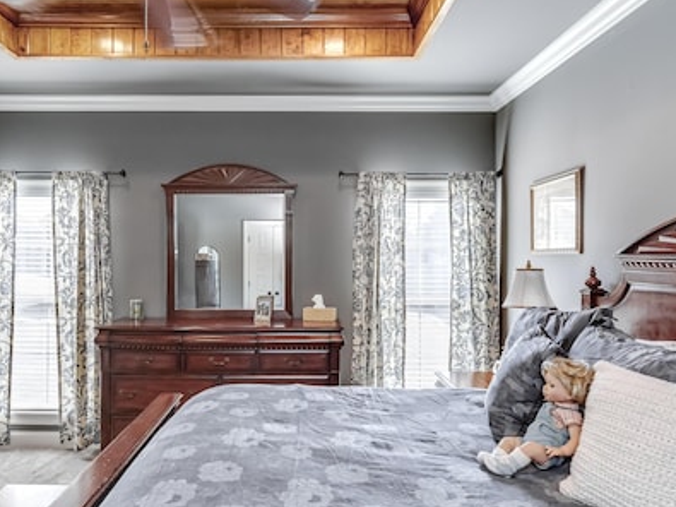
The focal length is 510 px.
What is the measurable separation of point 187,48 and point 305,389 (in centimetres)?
218

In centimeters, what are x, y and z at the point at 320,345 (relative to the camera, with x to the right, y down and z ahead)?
(-14, 65, 362)

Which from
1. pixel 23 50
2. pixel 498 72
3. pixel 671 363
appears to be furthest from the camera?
pixel 498 72

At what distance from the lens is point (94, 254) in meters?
3.79

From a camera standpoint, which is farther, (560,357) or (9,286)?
(9,286)

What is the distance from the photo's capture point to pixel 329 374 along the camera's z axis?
11.9 feet

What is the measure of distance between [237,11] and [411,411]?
8.02ft

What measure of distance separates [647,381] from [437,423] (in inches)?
29.9

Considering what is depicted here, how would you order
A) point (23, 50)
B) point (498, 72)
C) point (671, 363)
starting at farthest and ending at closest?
1. point (498, 72)
2. point (23, 50)
3. point (671, 363)

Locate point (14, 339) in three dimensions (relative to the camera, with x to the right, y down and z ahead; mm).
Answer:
(-2584, 690, 3786)

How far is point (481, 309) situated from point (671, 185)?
1939 mm

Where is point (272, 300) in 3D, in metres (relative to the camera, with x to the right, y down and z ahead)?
(-0.53, 0.37, 4.02)

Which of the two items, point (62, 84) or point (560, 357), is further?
point (62, 84)

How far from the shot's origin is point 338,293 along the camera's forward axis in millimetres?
4163

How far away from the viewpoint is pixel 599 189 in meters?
2.85

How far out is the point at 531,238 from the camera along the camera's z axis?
365cm

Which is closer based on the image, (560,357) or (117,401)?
(560,357)

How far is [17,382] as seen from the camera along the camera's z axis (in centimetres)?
381

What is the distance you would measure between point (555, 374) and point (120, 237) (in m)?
3.36

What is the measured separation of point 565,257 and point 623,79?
1.01 m

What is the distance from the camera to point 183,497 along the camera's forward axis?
4.06ft

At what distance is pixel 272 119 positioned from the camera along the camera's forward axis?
4072mm

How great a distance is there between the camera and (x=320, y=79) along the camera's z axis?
366 centimetres
